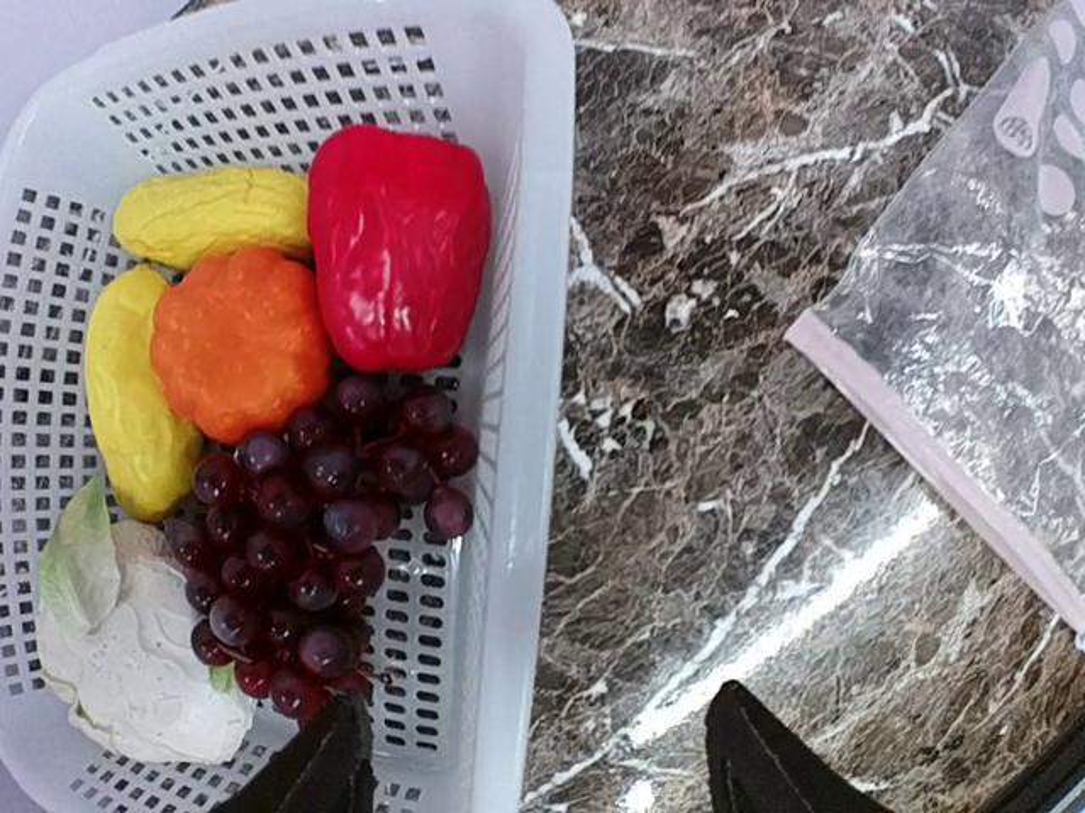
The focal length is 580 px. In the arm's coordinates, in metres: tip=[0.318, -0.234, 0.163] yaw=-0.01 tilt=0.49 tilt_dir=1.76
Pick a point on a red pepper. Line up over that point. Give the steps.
Red pepper: at (397, 202)
Where the gripper would land: (576, 558)
Offset right in the image: about -0.052 m
Offset up in the image: about 0.128 m
Image right, in the arm's axes = (cos(yaw), sin(yaw)) = (cos(-0.01), sin(-0.01)) = (1.000, -0.010)
Image up, in the arm's axes = (-sin(yaw), cos(yaw)) = (0.010, 1.000)
Move = offset right * image right + offset up * image up = -0.052 * (1.000, -0.010) + 0.128 * (0.010, 1.000) = (-0.051, 0.129) m
Target = tip + move = (0.318, -0.234) + (-0.051, 0.129) = (0.267, -0.105) m
Distance to move = sqrt((-0.051)^2 + 0.129^2) = 0.139 m
Already lined up (within 0.02 m)? 0.139 >= 0.02, so no
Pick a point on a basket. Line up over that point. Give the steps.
Basket: at (246, 83)
Where the gripper would land: (576, 558)
Offset right in the image: about -0.116 m
Offset up in the image: about 0.187 m
Image right, in the arm's axes = (cos(yaw), sin(yaw)) = (cos(-0.01), sin(-0.01)) = (1.000, -0.010)
Image up, in the arm's axes = (-sin(yaw), cos(yaw)) = (0.010, 1.000)
Move = offset right * image right + offset up * image up = -0.116 * (1.000, -0.010) + 0.187 * (0.010, 1.000) = (-0.114, 0.188) m
Target = tip + move = (0.318, -0.234) + (-0.114, 0.188) = (0.204, -0.046) m
Distance to move = sqrt((-0.114)^2 + 0.188^2) = 0.220 m
Already lined up (within 0.02 m)? 0.220 >= 0.02, so no
